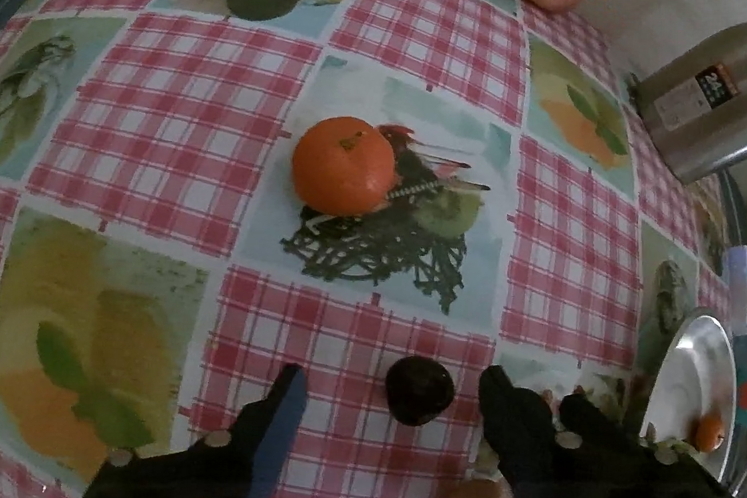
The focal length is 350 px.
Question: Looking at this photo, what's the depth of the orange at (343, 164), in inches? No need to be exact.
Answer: I'd estimate 5 in.

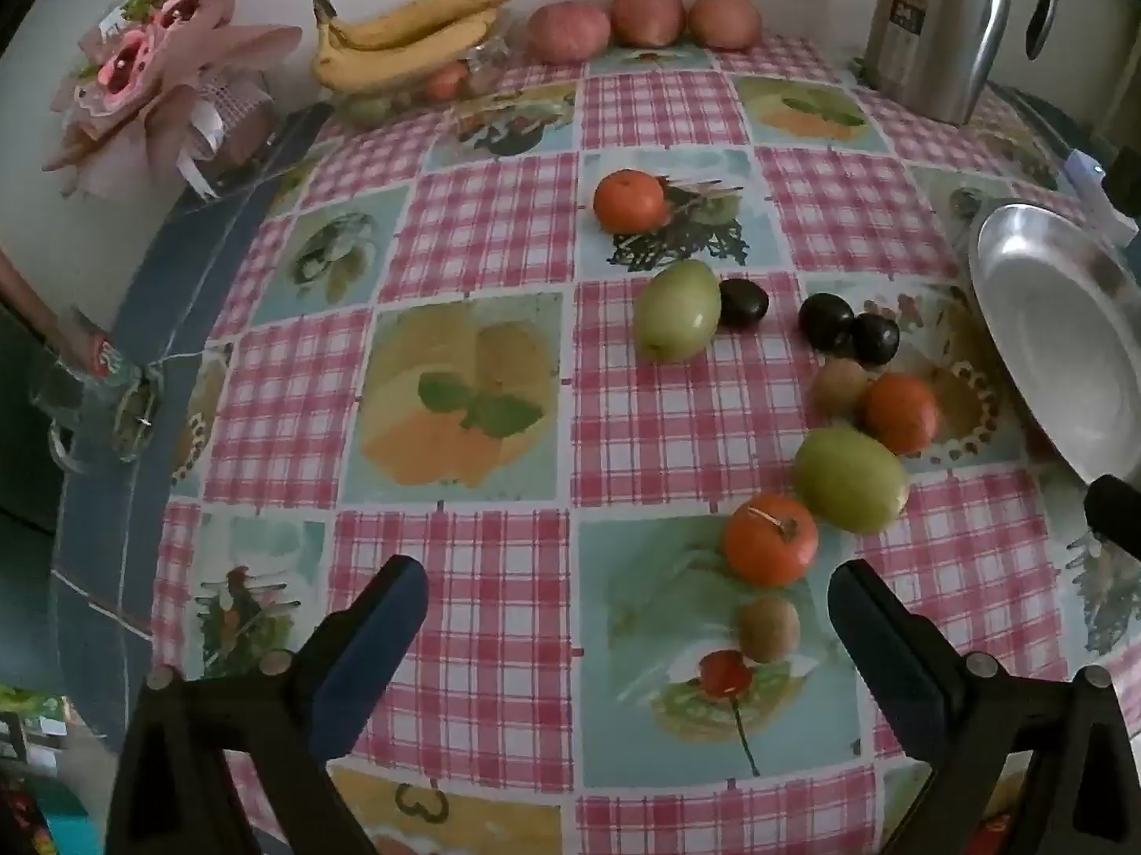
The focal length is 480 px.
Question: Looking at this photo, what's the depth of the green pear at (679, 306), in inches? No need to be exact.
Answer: I'd estimate 8 in.

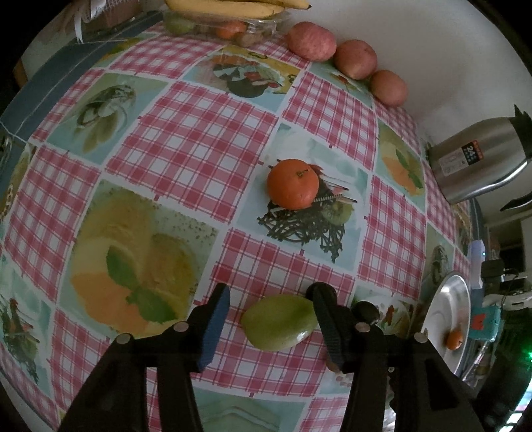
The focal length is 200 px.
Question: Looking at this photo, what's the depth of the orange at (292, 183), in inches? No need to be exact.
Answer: I'd estimate 6 in.

